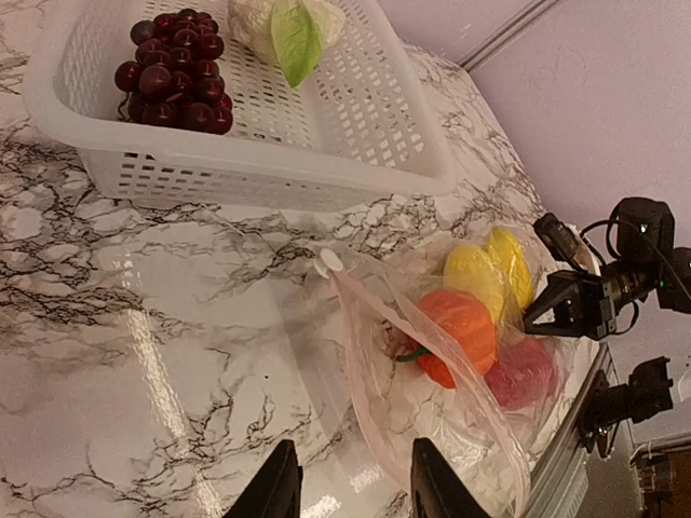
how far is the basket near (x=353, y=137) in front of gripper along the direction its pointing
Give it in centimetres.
roughly 26.4 cm
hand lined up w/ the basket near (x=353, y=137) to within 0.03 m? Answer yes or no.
no
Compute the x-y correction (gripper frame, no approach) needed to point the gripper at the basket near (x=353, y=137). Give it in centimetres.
left by 0.1 cm / up by 6.2 cm
